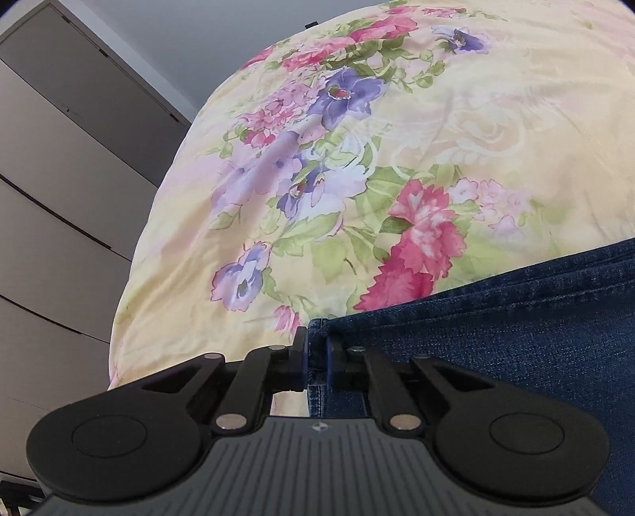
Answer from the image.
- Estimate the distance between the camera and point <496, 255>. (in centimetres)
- 16.6 centimetres
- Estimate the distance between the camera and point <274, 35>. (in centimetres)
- 142.0 centimetres
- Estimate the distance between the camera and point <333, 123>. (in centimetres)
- 31.0 centimetres
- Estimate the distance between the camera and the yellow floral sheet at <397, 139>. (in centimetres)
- 25.2 centimetres
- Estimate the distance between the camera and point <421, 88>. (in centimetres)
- 27.0 centimetres
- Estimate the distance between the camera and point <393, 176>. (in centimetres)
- 23.6 centimetres
